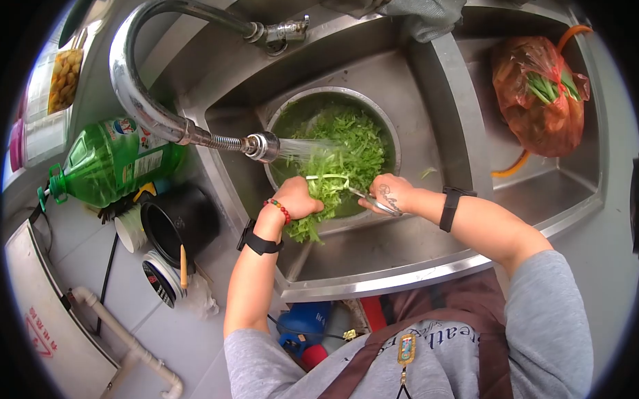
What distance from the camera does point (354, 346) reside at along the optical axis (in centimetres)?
27.1

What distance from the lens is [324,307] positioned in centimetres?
128.5

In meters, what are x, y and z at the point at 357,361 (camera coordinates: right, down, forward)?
(0.050, 0.217, 0.218)

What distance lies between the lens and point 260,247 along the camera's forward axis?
1.090 feet

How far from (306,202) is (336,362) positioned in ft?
0.90

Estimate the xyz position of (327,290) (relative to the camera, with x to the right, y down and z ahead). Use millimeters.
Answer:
(22, 250, 542)

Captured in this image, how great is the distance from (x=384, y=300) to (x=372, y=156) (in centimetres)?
43.9

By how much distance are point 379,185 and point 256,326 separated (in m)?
0.34

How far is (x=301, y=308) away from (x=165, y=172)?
1.09m

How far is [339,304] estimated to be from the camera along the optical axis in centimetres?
156.3

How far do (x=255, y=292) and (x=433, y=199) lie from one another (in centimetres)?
32.8

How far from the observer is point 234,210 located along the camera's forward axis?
1.666 ft

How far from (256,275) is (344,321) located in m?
1.49

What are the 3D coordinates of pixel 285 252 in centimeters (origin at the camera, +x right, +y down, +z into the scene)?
(-10.6, 16.2, 63.1)

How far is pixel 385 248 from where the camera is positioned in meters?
0.56

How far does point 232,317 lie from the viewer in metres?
0.29

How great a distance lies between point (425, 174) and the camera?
1.947 feet

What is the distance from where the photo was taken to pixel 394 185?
1.195 ft
